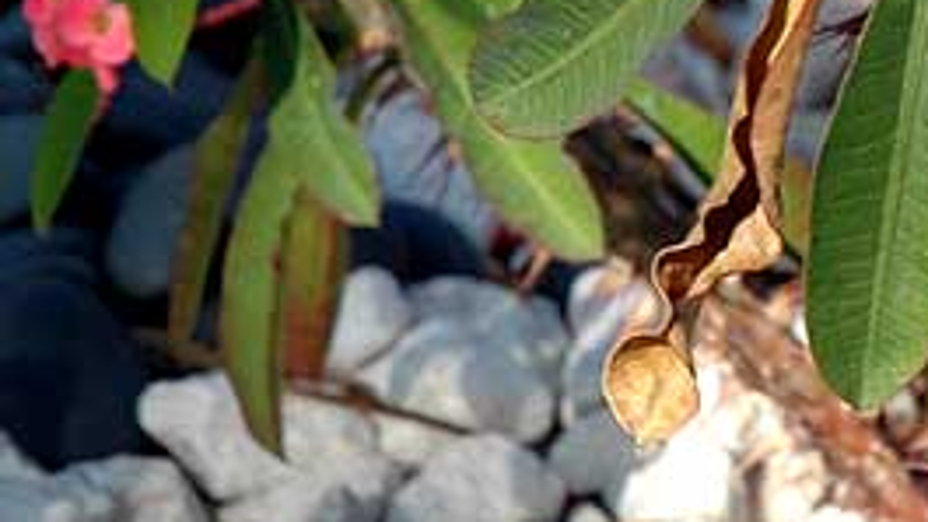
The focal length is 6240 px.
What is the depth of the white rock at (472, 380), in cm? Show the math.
Endpoints: (369, 369), (555, 406)
Real size ≈ 6.1 cm
Size in the image = √((555 − 369)² + (406 − 369)²) = 190 px
Distance from the camera = focal length × real size ÷ size in the image = 6240 × 6.1 ÷ 190 = 200.3 cm
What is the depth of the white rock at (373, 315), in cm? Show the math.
Endpoints: (375, 267), (350, 375)
Real size ≈ 3.6 cm
Size in the image = √((375 − 350)² + (375 − 267)²) = 111 px
Distance from the camera = focal length × real size ÷ size in the image = 6240 × 3.6 ÷ 111 = 202.4 cm
